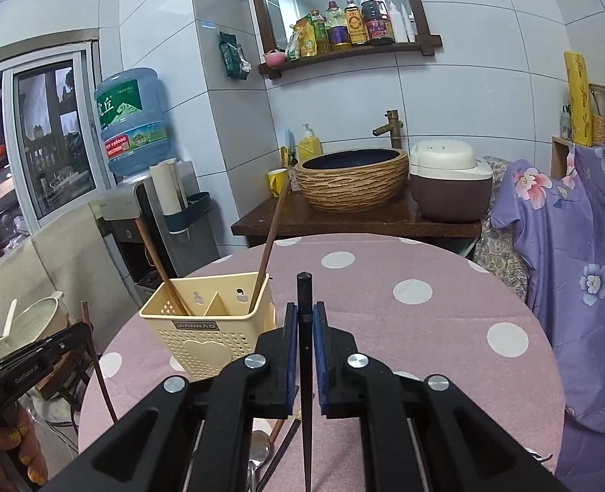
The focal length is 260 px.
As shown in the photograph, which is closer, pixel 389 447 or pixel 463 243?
pixel 389 447

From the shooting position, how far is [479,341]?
289 millimetres

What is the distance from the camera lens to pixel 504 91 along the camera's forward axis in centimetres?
66.8

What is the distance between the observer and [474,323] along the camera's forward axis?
0.319 metres

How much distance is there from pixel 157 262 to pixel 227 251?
78.6 centimetres

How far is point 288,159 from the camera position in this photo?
1.110 m

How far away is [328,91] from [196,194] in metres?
0.683

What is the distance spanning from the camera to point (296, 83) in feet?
3.255

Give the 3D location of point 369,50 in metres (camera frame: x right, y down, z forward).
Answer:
(0.251, -0.732, 0.757)

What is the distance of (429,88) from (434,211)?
0.588m

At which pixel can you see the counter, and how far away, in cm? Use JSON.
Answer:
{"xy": [431, 331], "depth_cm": 33.5}

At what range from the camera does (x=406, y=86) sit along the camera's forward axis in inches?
32.97

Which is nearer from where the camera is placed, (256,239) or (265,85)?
(256,239)

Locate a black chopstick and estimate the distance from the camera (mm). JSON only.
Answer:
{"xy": [305, 378], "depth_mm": 119}

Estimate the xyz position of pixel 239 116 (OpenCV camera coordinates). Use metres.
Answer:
(-0.245, -0.495, 0.900)

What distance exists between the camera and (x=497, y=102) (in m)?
0.708

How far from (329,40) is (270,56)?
257 mm

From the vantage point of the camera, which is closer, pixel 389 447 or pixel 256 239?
pixel 389 447

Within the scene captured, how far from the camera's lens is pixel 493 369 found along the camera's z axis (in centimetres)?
24.2
